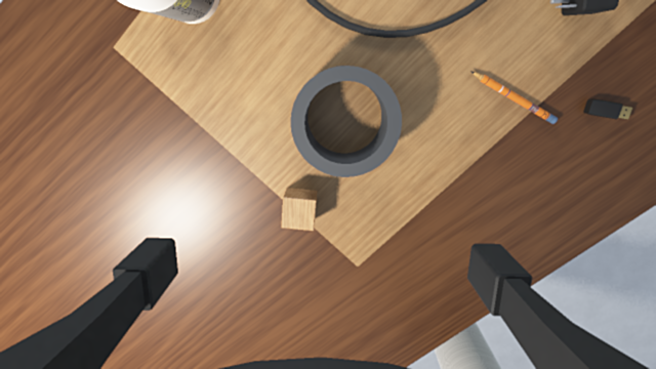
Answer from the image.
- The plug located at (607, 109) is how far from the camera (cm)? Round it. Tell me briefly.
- It's 40 centimeters away.
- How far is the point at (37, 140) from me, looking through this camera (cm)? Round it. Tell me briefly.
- Close to 42 centimeters.
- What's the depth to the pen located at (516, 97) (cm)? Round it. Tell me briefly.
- Depth: 39 centimeters.
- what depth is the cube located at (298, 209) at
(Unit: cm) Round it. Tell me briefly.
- Approximately 40 centimeters.
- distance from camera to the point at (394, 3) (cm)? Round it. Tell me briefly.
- Roughly 38 centimeters.
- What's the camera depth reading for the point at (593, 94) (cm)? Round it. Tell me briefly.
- I'd estimate 40 centimeters.
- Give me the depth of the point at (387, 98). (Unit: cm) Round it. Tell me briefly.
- Depth: 36 centimeters.
